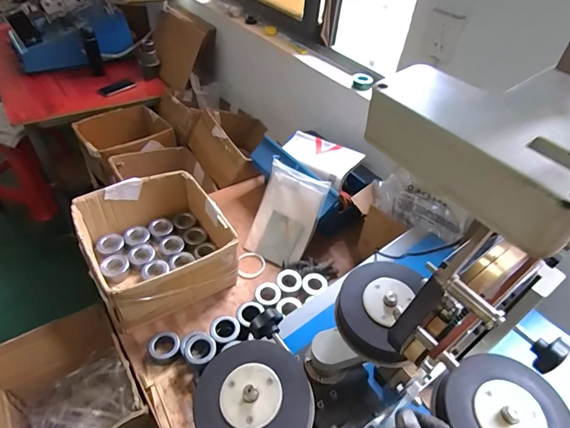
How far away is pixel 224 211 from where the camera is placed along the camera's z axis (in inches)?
44.34

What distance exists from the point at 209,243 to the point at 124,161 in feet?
1.712

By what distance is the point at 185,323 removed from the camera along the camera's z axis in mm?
881

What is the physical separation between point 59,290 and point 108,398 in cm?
114.4

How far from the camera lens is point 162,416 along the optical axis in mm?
738

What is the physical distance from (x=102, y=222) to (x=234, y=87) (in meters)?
1.188

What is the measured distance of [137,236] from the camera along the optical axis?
3.327 feet

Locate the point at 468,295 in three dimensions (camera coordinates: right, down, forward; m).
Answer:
(0.120, 0.053, 0.233)

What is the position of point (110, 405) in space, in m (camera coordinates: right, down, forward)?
(-0.461, 0.504, 0.941)

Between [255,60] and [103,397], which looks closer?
[103,397]

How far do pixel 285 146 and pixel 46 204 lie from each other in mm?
1273

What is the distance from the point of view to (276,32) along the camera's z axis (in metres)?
1.448

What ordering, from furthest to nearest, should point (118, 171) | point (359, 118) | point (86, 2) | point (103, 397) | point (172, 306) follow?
point (359, 118) → point (86, 2) → point (118, 171) → point (103, 397) → point (172, 306)

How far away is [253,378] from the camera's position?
41.8 centimetres

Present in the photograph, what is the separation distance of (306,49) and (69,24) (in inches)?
44.56

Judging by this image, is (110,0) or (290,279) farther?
(110,0)

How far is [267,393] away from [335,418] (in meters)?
0.187

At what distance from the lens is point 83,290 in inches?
74.37

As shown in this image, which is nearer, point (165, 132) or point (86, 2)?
point (165, 132)

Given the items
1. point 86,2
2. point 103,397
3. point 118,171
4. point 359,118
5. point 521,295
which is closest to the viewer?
point 521,295

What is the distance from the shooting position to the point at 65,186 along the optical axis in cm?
164.7

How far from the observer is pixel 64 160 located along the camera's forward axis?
1.575m

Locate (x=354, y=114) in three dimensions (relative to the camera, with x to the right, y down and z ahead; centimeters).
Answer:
(39.0, -55.5, 199.8)
